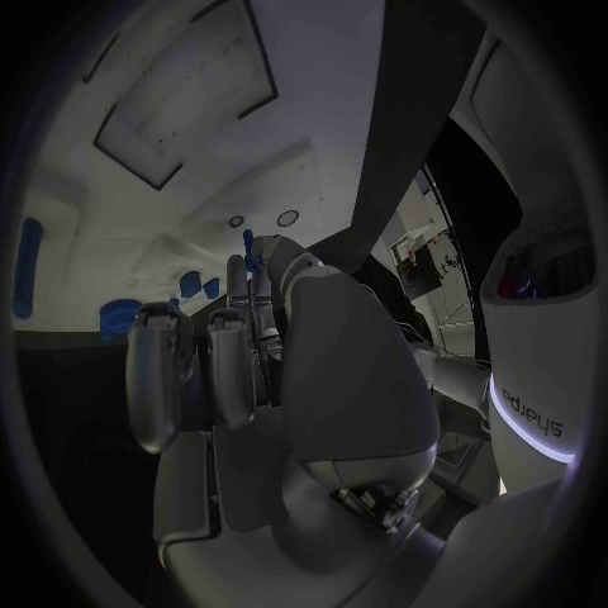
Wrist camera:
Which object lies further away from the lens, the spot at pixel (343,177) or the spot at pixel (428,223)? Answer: the spot at pixel (428,223)
